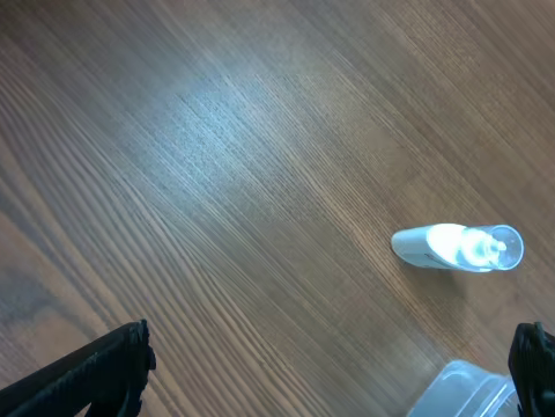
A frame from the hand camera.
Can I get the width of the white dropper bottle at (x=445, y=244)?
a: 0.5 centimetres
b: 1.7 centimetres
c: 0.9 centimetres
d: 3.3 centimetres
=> d
